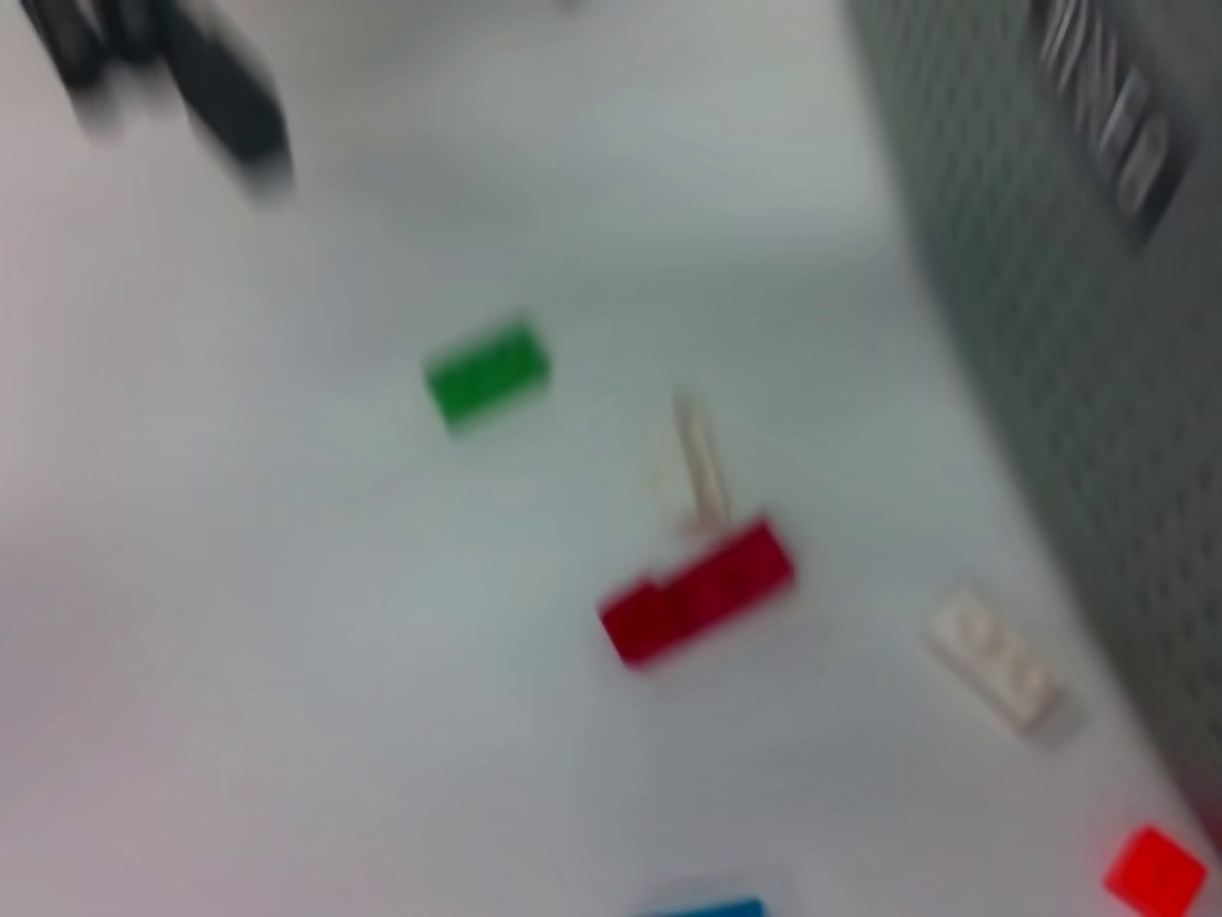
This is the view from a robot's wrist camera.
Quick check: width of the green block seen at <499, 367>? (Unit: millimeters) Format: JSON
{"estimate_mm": 19}
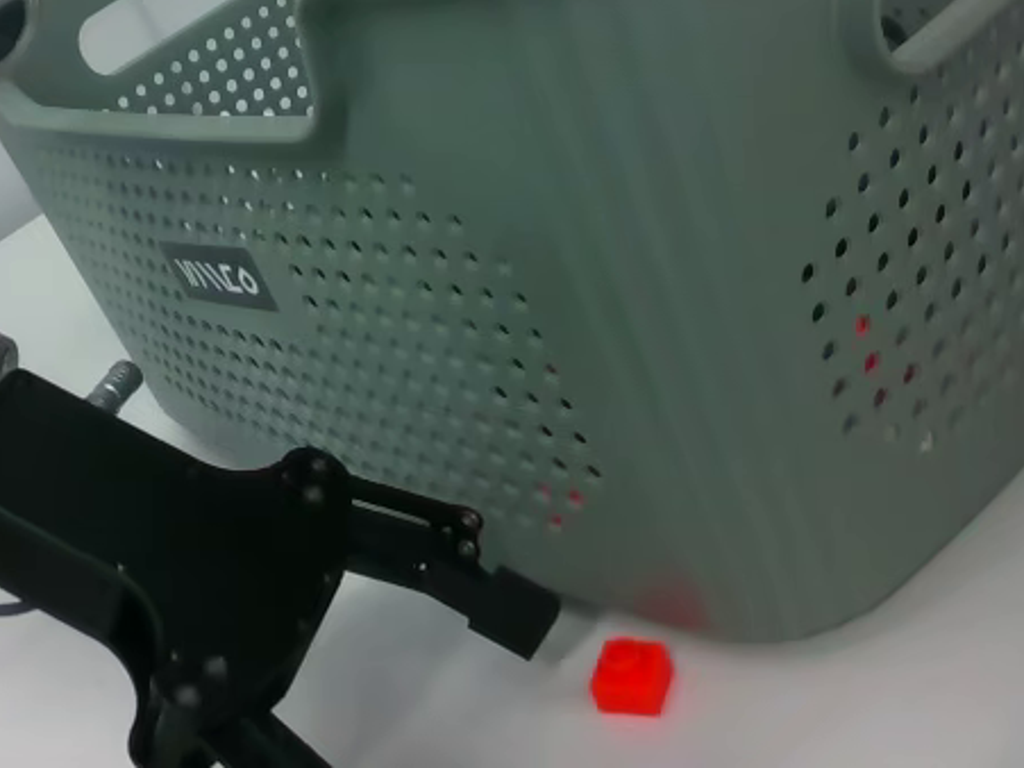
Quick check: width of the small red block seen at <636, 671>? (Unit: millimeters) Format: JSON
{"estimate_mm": 18}
